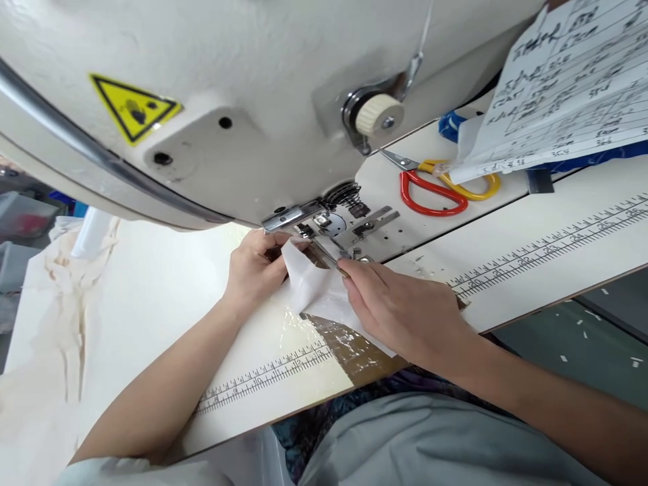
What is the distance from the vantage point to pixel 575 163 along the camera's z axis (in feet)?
0.70

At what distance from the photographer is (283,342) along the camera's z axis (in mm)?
231

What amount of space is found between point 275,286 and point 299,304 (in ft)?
0.12

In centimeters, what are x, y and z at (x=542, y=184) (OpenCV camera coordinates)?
(22.0, -7.8, 22.7)

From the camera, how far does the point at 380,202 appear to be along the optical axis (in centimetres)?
28.0

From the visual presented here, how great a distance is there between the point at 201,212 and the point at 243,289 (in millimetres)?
142

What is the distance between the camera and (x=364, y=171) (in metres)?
0.30

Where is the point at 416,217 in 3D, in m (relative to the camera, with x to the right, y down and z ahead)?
(0.106, -0.038, 0.253)

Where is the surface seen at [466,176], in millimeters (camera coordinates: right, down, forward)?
(123, -77, 192)

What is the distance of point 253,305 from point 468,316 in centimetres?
20.4

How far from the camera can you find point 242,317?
0.22 meters

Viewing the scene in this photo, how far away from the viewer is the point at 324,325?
22.7 centimetres

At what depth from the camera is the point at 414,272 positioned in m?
0.23

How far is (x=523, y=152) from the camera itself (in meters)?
0.17

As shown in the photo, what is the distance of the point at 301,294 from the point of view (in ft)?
0.75

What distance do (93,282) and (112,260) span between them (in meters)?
0.06

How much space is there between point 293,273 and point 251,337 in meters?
0.12

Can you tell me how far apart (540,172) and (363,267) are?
23.1cm
